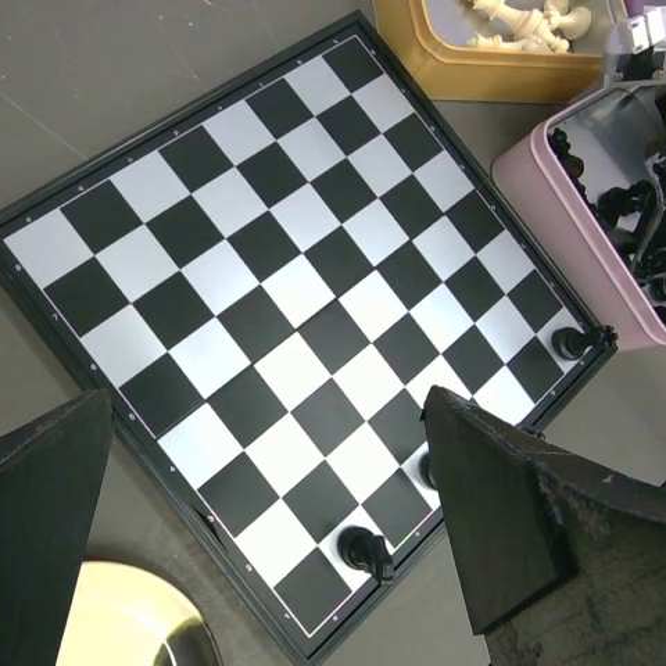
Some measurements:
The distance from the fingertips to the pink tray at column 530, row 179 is 34.0 centimetres.
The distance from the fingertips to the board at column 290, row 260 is 20.9 centimetres.
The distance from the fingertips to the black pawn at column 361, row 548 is 19.3 centimetres.
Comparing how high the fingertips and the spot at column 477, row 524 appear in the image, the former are higher.
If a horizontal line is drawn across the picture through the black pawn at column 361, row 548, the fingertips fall above it.
